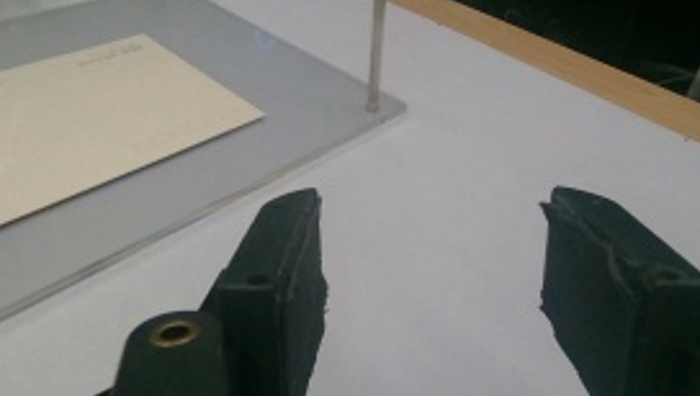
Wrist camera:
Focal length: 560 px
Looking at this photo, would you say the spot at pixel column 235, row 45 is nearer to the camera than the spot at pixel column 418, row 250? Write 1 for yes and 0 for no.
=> 0
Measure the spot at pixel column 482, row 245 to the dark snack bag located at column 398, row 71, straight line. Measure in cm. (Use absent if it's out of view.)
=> absent
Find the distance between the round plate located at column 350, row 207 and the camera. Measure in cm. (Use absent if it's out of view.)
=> absent
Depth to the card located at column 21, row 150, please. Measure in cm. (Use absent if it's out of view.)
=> The card located at column 21, row 150 sits about 27.8 cm away.
